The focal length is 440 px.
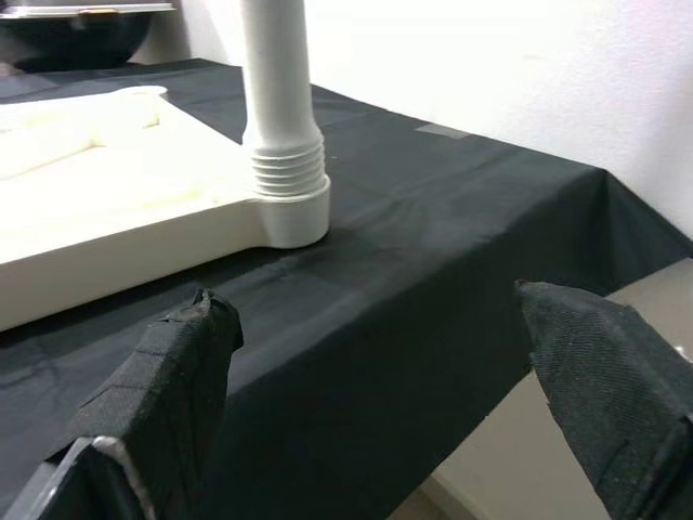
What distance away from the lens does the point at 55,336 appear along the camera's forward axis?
0.207 metres

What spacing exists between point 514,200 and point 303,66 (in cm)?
21.0

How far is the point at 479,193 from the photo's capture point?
372 mm

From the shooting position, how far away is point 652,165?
394 millimetres

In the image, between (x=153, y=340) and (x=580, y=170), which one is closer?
(x=153, y=340)

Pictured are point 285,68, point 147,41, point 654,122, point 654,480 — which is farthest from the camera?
point 147,41

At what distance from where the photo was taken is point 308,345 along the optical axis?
0.208 meters

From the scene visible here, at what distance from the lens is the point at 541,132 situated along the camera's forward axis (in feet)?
1.517

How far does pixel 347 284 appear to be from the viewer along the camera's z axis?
0.825ft

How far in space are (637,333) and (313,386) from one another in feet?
0.518

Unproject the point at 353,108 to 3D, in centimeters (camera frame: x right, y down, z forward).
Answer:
(0.0, -20.6, 61.5)

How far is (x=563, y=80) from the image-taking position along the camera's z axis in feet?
1.405

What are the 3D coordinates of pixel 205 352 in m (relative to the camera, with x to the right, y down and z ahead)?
(-0.027, 0.018, 0.080)

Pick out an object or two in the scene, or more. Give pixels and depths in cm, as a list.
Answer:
- corner socket (289, 211): 26.3 cm

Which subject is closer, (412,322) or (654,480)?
(654,480)

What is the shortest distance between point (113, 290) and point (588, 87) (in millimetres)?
433

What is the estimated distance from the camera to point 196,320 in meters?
0.080

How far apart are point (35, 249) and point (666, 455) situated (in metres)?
0.246
